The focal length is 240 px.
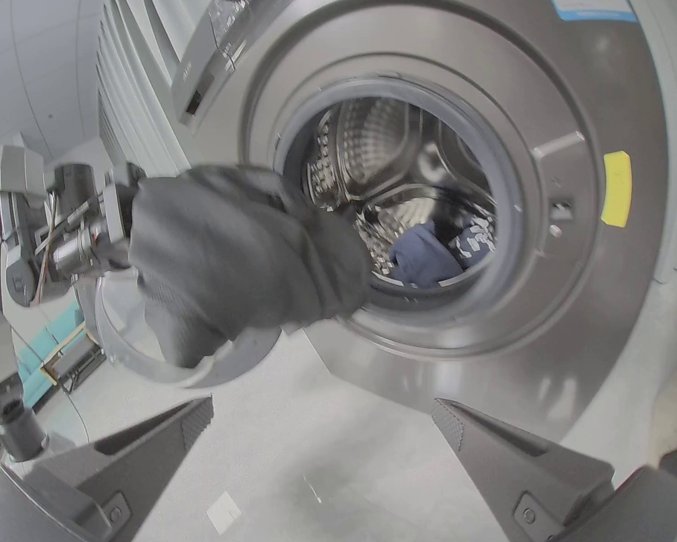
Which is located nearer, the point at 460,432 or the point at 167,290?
the point at 460,432

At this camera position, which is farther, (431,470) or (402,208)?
(402,208)

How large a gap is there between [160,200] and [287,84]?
20.2 cm

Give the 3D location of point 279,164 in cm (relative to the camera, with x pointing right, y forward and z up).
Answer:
(-7.9, 30.3, 14.9)

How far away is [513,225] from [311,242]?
0.582 ft

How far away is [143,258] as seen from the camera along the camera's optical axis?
4.87 inches

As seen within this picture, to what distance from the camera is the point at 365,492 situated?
370 millimetres

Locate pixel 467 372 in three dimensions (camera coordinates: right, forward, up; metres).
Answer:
(0.200, 0.317, -0.152)

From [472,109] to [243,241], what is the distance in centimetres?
20.1

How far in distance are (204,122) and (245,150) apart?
0.110 m

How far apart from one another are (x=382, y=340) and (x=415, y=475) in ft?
1.005

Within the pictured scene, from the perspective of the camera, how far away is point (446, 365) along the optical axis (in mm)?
338

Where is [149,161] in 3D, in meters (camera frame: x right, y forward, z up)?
(-1.503, 1.451, 0.918)

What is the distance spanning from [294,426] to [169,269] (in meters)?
0.627

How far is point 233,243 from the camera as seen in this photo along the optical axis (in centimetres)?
14.4

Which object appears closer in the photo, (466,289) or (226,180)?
(226,180)

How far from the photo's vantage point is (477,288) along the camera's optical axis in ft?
0.807

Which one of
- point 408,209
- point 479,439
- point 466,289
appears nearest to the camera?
point 479,439

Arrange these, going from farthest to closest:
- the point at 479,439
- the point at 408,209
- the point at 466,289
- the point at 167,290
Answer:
the point at 408,209 > the point at 466,289 > the point at 167,290 > the point at 479,439

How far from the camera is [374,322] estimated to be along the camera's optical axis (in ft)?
1.284

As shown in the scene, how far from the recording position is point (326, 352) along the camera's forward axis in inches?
23.10

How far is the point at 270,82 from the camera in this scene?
0.765 feet

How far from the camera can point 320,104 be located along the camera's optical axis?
0.218 metres
